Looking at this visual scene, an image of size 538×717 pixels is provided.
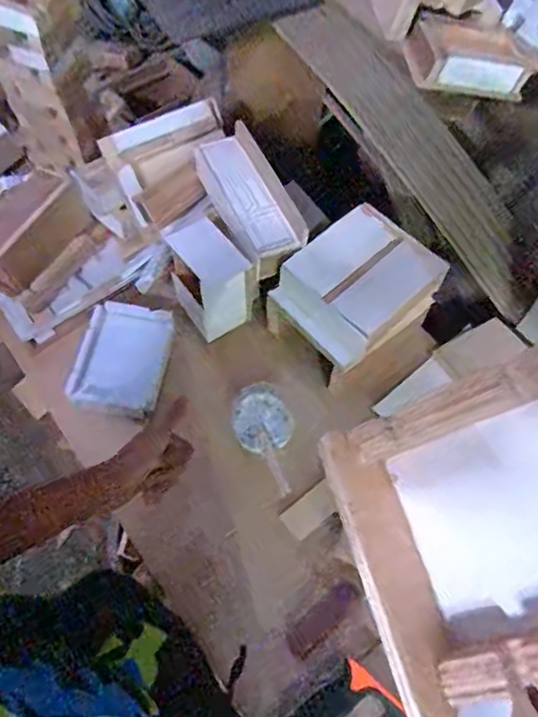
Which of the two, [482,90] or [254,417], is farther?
[254,417]

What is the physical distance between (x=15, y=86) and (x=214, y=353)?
456 mm

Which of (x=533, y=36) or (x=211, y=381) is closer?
(x=533, y=36)

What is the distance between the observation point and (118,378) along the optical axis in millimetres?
769

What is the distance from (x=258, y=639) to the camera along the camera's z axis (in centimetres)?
65.8

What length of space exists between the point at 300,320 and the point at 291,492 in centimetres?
23.4

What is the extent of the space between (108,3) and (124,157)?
0.633 m

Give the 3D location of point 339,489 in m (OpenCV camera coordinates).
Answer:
(0.029, 0.055, 0.228)

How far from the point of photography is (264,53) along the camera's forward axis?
3.257 feet

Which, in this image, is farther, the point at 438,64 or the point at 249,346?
the point at 249,346

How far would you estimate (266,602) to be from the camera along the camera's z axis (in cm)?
68.1

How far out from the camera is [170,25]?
1237 mm

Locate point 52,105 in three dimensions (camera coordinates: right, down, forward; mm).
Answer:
(-309, -361, 776)

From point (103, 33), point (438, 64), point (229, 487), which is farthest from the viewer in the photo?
point (103, 33)

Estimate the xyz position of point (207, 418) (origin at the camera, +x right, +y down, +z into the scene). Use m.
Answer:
(-0.087, 0.086, 0.778)

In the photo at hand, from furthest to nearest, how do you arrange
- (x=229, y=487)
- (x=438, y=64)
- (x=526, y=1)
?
1. (x=229, y=487)
2. (x=526, y=1)
3. (x=438, y=64)

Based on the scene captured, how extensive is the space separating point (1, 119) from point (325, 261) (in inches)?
41.69

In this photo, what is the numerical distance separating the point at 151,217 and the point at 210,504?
43.8 centimetres

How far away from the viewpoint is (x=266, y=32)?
3.142 feet

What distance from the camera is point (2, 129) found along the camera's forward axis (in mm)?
1337

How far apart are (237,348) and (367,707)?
478 millimetres

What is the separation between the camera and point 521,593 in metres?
0.233

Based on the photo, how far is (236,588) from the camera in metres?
0.691
